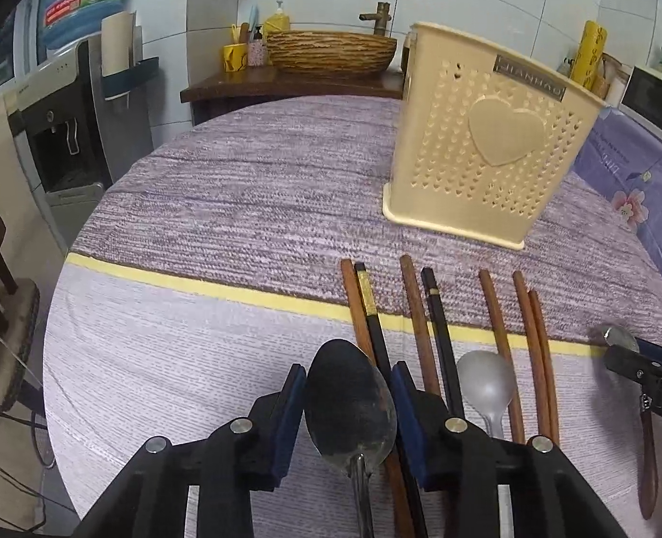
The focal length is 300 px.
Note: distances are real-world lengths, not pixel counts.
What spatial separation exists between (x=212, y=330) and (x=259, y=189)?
139mm

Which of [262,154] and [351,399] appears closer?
[351,399]

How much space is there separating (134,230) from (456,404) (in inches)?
10.41

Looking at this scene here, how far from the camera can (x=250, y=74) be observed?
2.367 ft

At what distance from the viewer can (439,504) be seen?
9.4 centimetres

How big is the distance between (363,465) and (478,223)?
198 millimetres

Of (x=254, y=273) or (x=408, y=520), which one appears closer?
(x=408, y=520)

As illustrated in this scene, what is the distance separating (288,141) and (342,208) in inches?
5.95

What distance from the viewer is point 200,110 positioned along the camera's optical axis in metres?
0.730

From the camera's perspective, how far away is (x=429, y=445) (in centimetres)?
6.5

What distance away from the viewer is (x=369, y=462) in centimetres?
9.1

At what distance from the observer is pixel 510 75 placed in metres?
0.123

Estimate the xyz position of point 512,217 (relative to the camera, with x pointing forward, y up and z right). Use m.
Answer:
(0.201, 0.044, 0.144)

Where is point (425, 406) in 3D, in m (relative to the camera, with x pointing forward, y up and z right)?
(0.082, -0.043, 0.030)

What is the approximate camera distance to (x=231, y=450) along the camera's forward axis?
0.063m

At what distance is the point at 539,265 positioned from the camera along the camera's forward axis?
0.211 meters

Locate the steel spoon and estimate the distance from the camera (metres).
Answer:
[351,406], 0.103 metres

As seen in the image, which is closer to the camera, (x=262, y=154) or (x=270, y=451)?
(x=270, y=451)
